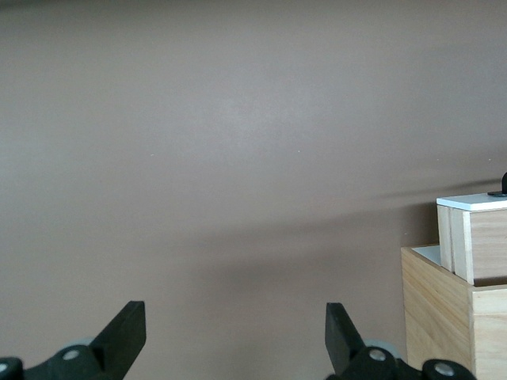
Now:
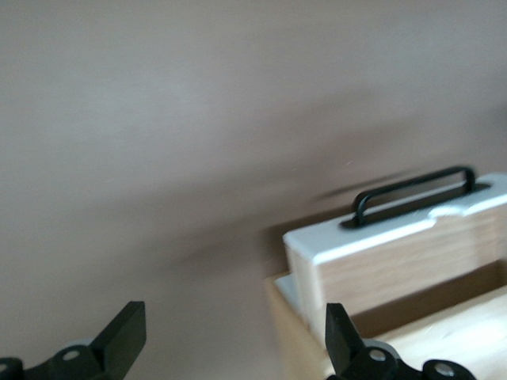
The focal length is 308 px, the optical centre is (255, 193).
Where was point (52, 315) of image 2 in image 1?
[244, 240]
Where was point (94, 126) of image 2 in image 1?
[296, 110]
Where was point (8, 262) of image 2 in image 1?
[226, 197]
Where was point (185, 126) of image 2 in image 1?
[358, 116]
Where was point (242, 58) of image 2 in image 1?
[407, 68]
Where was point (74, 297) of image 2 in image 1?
[260, 230]
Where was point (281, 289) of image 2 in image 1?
[418, 254]
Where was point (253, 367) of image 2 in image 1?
[379, 323]
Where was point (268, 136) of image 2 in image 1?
[420, 129]
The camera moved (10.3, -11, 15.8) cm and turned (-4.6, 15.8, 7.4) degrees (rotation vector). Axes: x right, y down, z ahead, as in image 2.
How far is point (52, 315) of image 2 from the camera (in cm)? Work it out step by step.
Same point in image 1: (244, 240)
Lens distortion: small
With the camera's turn undone = (244, 240) rotated by (4.6, -15.8, -7.4) degrees = (162, 223)
Disparity in x = 162 - 52 = 110 px
Pixels from centre = 162 - 255 = -93 px
Depth = (focal length * move right - pixels from centre * move ahead) / disparity = (308 * 10.3 - (-93) * 15.8) / 110 = (3172.4 - (-1469.4)) / 110 = 4641.8 / 110 = 42.2 cm
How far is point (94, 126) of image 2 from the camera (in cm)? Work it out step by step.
Same point in image 1: (296, 110)
Lens distortion: small
With the camera's turn undone = (296, 110) rotated by (4.6, -15.8, -7.4) degrees = (198, 83)
Disparity in x = 198 - 94 = 104 px
Pixels from centre = 198 - 255 = -57 px
Depth = (focal length * move right - pixels from centre * move ahead) / disparity = (308 * 10.3 - (-57) * 15.8) / 104 = (3172.4 - (-900.6)) / 104 = 4073 / 104 = 39.2 cm
